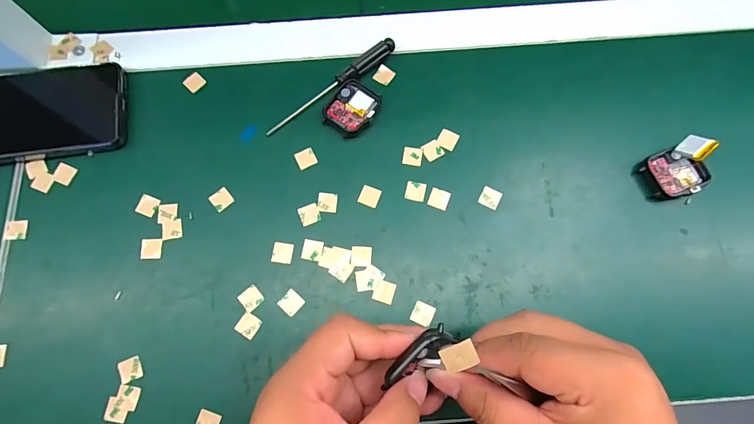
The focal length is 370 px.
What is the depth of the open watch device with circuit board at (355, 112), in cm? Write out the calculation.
Opposite edges: (368, 87), (337, 129)
Physical size parallel to the image plane ≈ 4.3 cm
Size in pixels = √((368 - 337)² + (129 - 87)²) = 52 px
Distance = focal length · physical size / size in pixels = 370 · 4.3 / 52 = 30.6 cm
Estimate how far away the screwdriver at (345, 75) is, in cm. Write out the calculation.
Opposite edges: (266, 133), (394, 42)
Physical size parallel to the image plane ≈ 13.4 cm
Size in pixels = √((394 - 266)² + (133 - 42)²) = 157 px
Distance = focal length · physical size / size in pixels = 370 · 13.4 / 157 = 31.6 cm
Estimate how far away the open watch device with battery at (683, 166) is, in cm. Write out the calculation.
Opposite edges: (650, 179), (719, 143)
Physical size parallel to the image plane ≈ 6.1 cm
Size in pixels = √((719 - 650)² + (179 - 143)²) = 78 px
Distance = focal length · physical size / size in pixels = 370 · 6.1 / 78 = 28.9 cm
